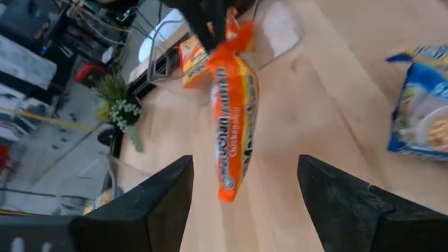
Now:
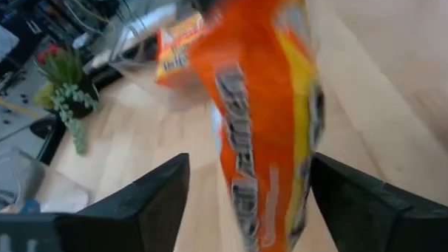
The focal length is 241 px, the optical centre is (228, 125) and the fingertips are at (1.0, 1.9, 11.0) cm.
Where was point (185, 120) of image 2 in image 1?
[210, 111]
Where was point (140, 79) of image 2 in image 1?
[170, 86]
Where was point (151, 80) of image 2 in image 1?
[179, 85]
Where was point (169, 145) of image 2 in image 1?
[202, 133]
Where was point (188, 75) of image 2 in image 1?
[206, 76]
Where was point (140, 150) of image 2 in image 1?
[182, 141]
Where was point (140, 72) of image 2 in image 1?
[169, 80]
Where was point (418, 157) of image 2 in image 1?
[373, 112]
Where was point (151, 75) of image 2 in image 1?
[178, 81]
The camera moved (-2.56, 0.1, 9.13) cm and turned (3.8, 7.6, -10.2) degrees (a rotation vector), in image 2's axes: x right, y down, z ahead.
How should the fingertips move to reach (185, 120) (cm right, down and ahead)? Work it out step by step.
In image 1: (210, 111)
Lens distortion: small
Without the rotation = (210, 111) rotated by (-3.8, -7.6, 10.2) degrees = (179, 121)
Parallax in x = 179 - 185 = -6 px, too small to triangulate
Estimated depth: about 32.4 cm
Right of the camera = (x - centre x) * depth / focal length = (185 - 228) * 32.4 / 241 = -5.8 cm
Down from the camera = (y - centre y) * depth / focal length = (120 - 125) * 32.4 / 241 = -0.7 cm
Offset = (right, down, depth) - fingertips = (-5.8, -0.7, 32.4) - (1.0, 1.9, 11.0) = (-6.8, -2.6, 21.4) cm
Between the fingers? no
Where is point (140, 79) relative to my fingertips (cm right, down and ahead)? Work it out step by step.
In image 1: (170, 86)
Lens distortion: small
Without the rotation = (170, 86) rotated by (-3.8, -7.6, 10.2) degrees = (143, 88)
Parallax in y = 88 - 79 = 9 px, too small to triangulate
Estimated depth: about 31.3 cm
Right of the camera = (x - centre x) * depth / focal length = (140 - 228) * 31.3 / 241 = -11.4 cm
Down from the camera = (y - centre y) * depth / focal length = (79 - 125) * 31.3 / 241 = -6.0 cm
Offset = (right, down, depth) - fingertips = (-11.4, -6.0, 31.3) - (1.0, 1.9, 11.0) = (-12.4, -7.9, 20.3) cm
Between the fingers? no
